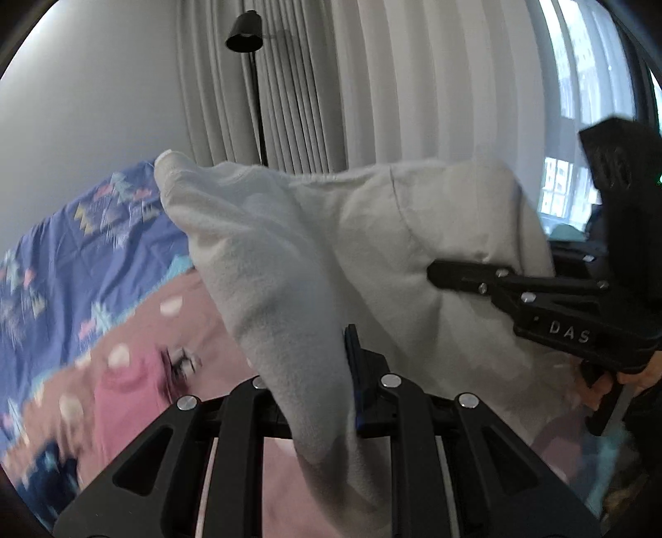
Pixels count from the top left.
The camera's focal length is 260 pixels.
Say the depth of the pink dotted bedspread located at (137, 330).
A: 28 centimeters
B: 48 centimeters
B
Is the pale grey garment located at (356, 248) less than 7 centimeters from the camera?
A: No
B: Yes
A
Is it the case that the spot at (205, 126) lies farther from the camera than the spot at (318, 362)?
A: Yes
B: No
A
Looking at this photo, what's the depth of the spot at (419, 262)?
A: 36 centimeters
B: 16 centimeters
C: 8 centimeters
B
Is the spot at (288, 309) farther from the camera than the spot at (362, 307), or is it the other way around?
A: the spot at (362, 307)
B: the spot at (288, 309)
A
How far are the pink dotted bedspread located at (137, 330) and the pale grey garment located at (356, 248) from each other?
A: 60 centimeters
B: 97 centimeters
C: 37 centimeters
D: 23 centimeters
A
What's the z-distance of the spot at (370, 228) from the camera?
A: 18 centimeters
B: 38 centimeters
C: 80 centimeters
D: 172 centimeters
A
